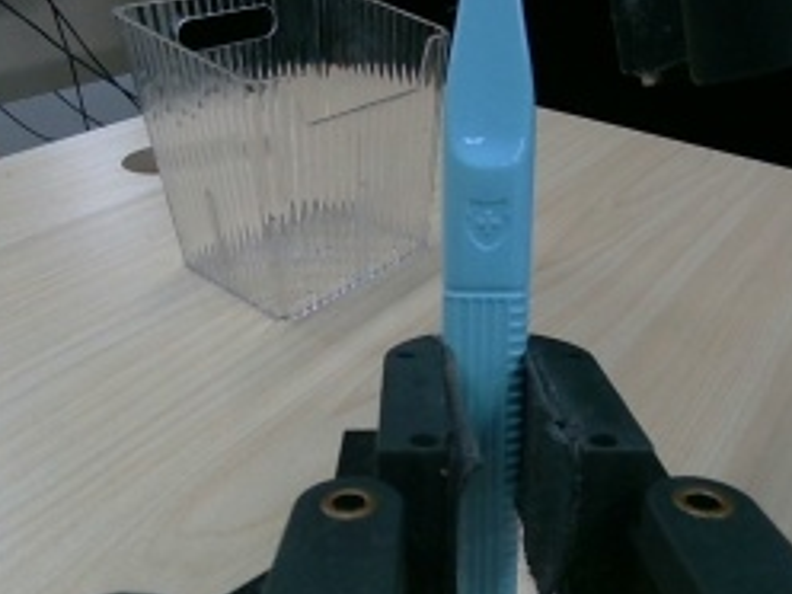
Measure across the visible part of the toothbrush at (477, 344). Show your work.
Actual span ≈ 1.0 cm
Opposite edges: (444, 344), (524, 345)
Apparent span = √((524 − 444)² + (345 − 344)²) = 80 px
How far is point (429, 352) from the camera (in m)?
0.090
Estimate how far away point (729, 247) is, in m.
0.376
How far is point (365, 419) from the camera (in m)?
0.258
